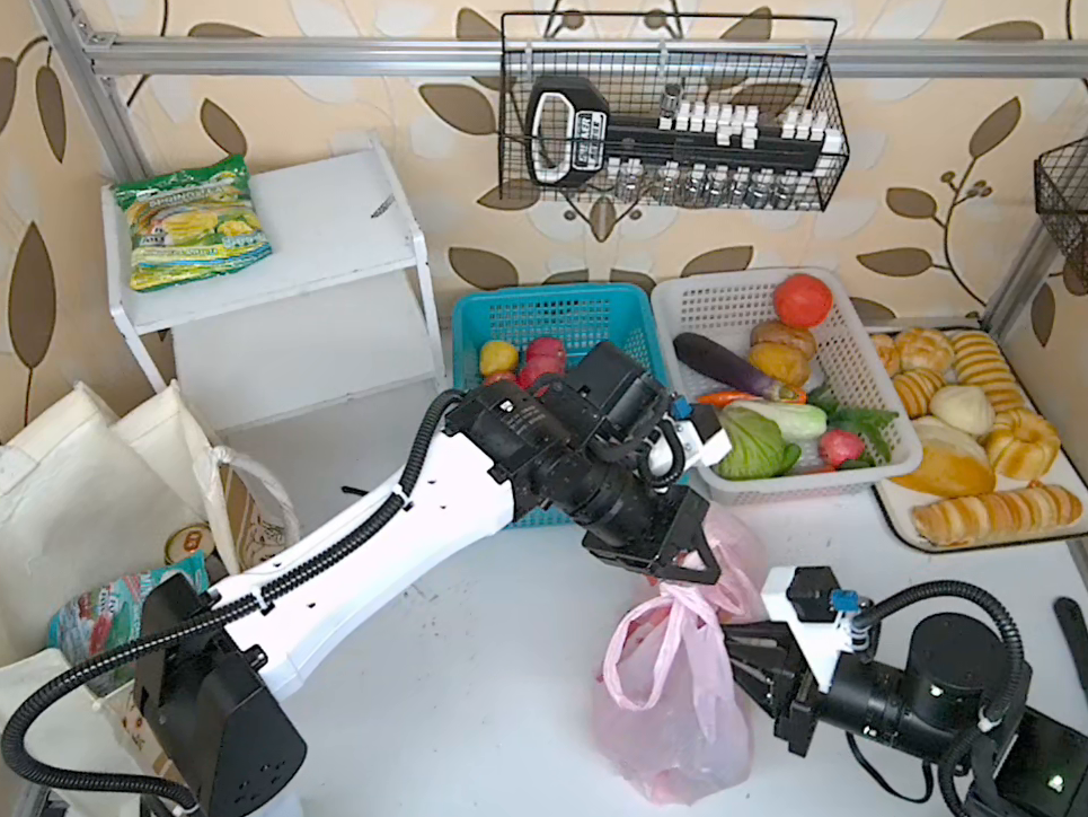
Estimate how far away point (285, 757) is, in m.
0.476
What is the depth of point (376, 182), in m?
0.889
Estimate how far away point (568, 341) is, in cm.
116.5
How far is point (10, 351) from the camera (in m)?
0.844
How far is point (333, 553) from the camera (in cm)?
46.9
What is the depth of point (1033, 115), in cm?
100.4
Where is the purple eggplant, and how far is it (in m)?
(742, 375), 1.109 m
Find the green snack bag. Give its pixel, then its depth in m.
(192, 225), 0.804 m
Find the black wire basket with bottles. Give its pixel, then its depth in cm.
(598, 112), 83.0 cm
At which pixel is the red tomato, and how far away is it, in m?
(802, 300), 1.112 m
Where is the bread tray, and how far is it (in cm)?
(993, 470), 103.3 cm
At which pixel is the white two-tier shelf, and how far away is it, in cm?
(254, 291), 80.4 cm
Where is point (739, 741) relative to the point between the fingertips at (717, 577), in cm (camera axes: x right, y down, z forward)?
1.6, 13.5, -0.7
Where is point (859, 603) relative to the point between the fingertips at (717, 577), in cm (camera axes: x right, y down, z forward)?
7.2, -0.8, -12.5
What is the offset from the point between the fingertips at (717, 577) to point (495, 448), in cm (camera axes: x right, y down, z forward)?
-17.5, -11.6, -17.2
